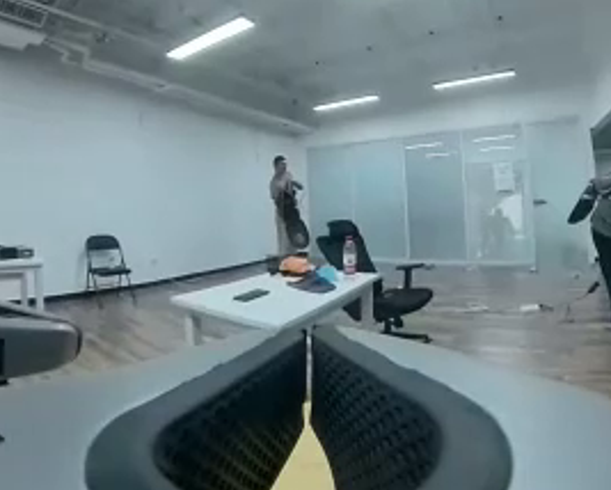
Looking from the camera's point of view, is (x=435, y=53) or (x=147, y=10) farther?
(x=435, y=53)

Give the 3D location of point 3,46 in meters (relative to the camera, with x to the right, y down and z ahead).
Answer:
(-3.490, -2.015, 2.755)

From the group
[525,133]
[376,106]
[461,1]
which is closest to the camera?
[461,1]

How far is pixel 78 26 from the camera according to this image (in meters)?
2.968

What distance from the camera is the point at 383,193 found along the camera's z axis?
6228 mm

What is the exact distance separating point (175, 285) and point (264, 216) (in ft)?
7.346

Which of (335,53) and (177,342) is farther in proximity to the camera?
(335,53)

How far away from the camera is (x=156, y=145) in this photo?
4.604m

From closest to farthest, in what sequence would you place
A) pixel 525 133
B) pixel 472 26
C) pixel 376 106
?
pixel 472 26
pixel 525 133
pixel 376 106

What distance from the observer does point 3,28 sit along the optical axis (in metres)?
2.311

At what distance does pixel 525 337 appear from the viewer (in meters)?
2.655

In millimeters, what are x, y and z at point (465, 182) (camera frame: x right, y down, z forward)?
(2710, -976, 5479)

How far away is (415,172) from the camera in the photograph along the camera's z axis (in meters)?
5.870

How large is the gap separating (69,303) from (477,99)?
21.783ft

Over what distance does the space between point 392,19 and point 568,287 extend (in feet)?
13.878

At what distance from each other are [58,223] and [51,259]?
435mm

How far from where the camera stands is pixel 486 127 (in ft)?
16.929

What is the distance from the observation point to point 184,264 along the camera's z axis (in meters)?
5.149

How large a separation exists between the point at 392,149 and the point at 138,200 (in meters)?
4.317

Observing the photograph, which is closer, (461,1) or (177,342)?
(177,342)

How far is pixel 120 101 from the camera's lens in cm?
407.5

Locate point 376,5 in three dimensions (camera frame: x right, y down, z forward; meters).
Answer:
(0.927, -3.004, 3.668)

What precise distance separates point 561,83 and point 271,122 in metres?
5.269
